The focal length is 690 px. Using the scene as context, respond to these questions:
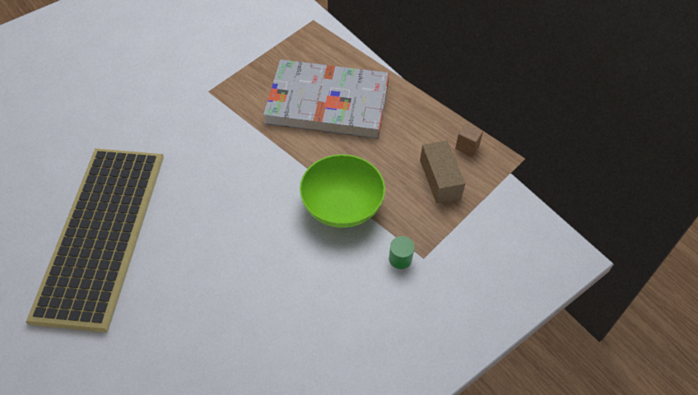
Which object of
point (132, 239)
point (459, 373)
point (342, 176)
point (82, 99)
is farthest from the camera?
point (82, 99)

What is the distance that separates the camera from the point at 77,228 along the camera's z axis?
1198 millimetres

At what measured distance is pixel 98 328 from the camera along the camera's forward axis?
1.093 meters

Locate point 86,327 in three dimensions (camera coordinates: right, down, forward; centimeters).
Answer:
(-41.4, 20.6, 109.4)

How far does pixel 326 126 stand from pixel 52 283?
22.10 inches

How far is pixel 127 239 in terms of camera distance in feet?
3.885

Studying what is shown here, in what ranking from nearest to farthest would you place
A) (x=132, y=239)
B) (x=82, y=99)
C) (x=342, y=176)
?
(x=132, y=239), (x=342, y=176), (x=82, y=99)

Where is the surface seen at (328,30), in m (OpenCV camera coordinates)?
(-0.046, -0.365, 1.520)

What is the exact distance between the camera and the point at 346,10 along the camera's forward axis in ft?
6.846

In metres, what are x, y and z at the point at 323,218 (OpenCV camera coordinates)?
(-0.044, 0.035, 1.172)

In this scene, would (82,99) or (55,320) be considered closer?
(55,320)

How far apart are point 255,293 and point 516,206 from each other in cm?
49.3

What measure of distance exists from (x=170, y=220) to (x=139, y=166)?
0.128 m

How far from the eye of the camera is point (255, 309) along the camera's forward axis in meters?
1.130

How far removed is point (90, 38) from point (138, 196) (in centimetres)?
46.2

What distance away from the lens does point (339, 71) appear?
4.626ft

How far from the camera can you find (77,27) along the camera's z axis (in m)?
1.513

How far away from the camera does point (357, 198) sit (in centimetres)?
125.6

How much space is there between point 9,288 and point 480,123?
1186mm

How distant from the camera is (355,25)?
82.30 inches

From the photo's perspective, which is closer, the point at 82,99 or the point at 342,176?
the point at 342,176

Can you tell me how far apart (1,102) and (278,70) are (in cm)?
55.5
